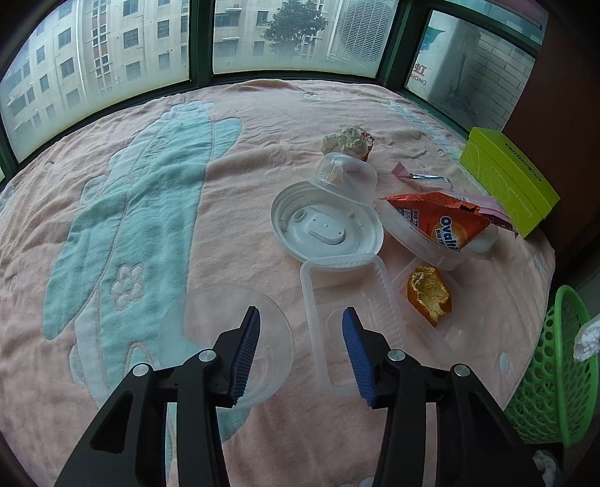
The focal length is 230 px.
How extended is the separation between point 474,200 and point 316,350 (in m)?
0.240

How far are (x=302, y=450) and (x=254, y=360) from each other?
0.223ft

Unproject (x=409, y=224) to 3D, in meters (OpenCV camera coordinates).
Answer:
(0.082, -0.023, 0.158)

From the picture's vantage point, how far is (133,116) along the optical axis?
12.03 inches

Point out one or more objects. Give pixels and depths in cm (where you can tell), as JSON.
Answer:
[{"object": "pink blanket", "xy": [263, 120], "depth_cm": 31.1}, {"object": "clear lid", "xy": [206, 318]}, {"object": "orange snack bag", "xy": [439, 221], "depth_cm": 13.8}, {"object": "orange peel", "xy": [429, 296], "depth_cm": 14.5}, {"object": "clear tray", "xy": [349, 300]}]

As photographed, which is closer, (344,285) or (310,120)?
(344,285)

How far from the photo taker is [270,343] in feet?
0.467

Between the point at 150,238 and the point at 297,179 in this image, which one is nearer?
the point at 150,238

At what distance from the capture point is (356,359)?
89 mm

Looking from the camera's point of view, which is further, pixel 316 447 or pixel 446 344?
pixel 446 344

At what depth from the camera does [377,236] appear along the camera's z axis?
0.618ft

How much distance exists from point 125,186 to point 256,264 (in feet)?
0.633

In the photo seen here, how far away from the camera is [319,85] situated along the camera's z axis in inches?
18.35

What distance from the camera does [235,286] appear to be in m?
0.161

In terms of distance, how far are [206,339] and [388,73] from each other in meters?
0.885

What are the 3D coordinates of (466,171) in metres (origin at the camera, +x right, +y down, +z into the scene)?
(0.321, -0.160, 0.336)

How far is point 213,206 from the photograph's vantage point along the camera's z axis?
200mm

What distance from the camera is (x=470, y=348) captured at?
150 mm
